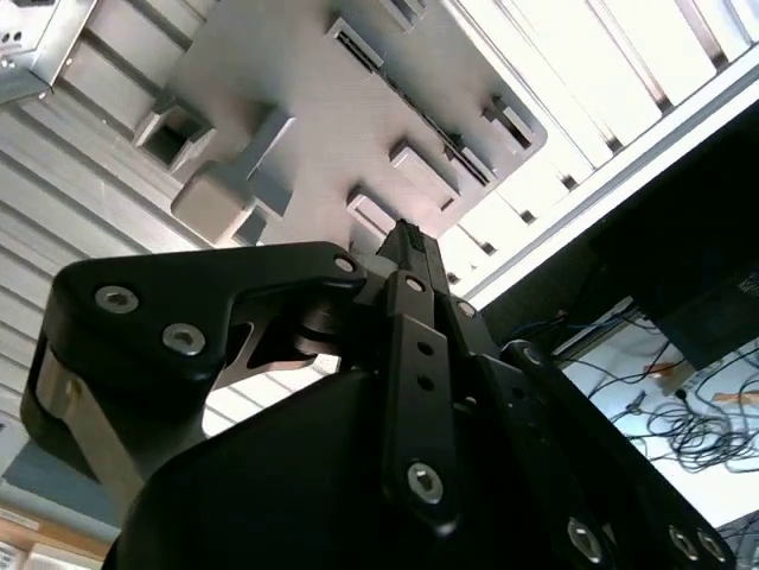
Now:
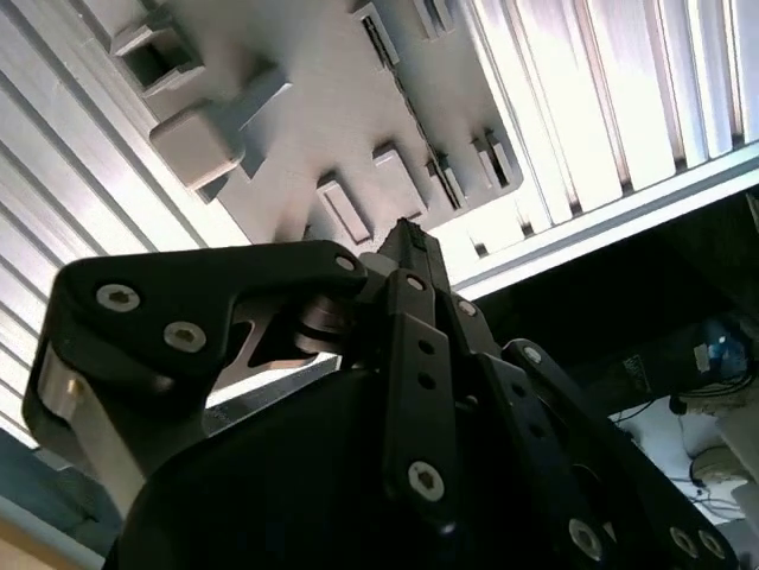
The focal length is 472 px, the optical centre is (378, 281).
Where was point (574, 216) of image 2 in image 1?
[615, 154]
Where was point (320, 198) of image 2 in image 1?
[353, 215]
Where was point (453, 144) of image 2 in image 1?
[464, 122]
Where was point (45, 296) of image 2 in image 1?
hidden
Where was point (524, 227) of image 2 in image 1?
[565, 180]
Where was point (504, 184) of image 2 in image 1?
[527, 145]
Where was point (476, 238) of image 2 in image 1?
[518, 206]
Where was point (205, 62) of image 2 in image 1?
[215, 124]
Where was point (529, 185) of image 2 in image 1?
[556, 137]
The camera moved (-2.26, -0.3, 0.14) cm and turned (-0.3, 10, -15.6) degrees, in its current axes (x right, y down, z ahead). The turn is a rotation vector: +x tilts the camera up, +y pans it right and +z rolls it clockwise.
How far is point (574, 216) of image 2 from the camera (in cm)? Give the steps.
In image 1: (615, 154)
Lens distortion: small
Without the rotation = (615, 154) rotated by (0.3, -10, 15.6) degrees = (544, 214)
Disparity in x = 544 - 574 = -30 px
Pixels from centre = 544 - 378 = 166 px
Depth = (focal length * move right - pixels from centre * move ahead) / disparity = (472 * (-2.26) - 166 * 0.14) / (-30) = (-1066.72 - 23.24) / (-30) = -1089.96 / (-30) = 36.3 cm
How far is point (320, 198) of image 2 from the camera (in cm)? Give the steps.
In image 1: (353, 215)
Lens distortion: small
Without the rotation = (353, 215) rotated by (0.3, -10, 15.6) degrees = (289, 195)
Disparity in x = 289 - 320 = -31 px
Pixels from centre = 289 - 378 = -89 px
Depth = (focal length * move right - pixels from centre * move ahead) / disparity = (472 * (-2.26) - (-89) * 0.14) / (-31) = (-1066.72 - (-12.46)) / (-31) = -1054.26 / (-31) = 34.0 cm
